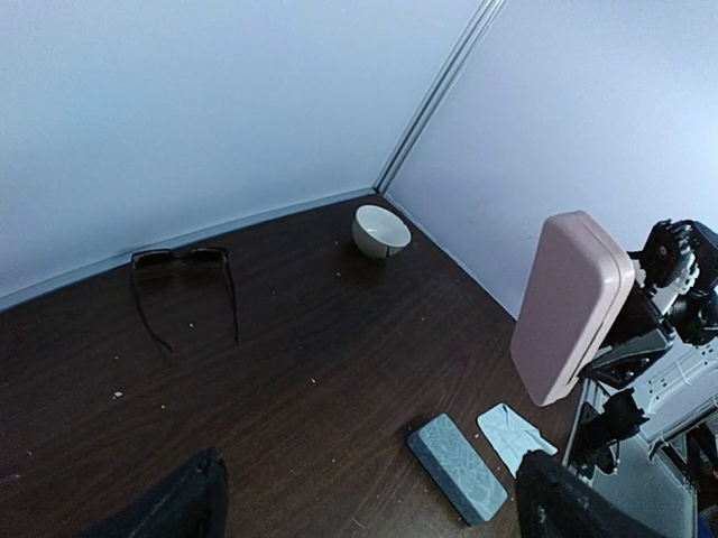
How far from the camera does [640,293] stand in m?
0.276

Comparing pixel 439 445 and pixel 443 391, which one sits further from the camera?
pixel 443 391

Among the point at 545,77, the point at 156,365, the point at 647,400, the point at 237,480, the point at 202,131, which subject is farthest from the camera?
the point at 545,77

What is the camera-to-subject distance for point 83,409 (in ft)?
1.031

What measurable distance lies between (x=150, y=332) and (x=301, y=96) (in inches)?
16.39

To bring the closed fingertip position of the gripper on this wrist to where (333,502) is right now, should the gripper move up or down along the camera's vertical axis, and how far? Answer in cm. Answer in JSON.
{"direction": "down", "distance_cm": 20.3}

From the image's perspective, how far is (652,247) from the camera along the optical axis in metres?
0.246

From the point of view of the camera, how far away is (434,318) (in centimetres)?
69.9

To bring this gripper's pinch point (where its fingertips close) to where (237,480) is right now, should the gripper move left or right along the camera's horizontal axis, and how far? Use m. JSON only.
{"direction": "left", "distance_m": 0.143}

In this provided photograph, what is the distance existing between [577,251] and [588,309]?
0.118 feet

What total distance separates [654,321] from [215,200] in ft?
1.998

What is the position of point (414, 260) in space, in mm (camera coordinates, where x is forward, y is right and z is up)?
(804, 98, 43)

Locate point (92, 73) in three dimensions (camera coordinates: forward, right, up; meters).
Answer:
(0.279, -0.286, 0.215)

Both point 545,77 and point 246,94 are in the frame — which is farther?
point 545,77

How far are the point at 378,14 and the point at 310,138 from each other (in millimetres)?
255

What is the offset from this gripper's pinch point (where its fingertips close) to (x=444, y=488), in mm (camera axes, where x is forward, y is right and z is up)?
(351, 100, -223)

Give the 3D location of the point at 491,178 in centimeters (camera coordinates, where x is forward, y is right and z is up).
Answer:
(82.9, 28.7, 23.7)

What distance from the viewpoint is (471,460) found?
0.465 meters

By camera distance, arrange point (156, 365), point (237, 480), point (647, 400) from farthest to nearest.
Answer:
point (647, 400) > point (156, 365) > point (237, 480)

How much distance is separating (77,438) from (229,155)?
0.439 metres

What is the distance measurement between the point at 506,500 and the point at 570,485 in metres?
0.523

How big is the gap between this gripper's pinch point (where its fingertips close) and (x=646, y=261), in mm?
292

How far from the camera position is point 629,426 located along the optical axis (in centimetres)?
54.0

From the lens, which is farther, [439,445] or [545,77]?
[545,77]

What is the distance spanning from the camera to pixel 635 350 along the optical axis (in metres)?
0.241

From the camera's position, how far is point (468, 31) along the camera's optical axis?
2.361 feet

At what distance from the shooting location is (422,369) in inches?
23.49
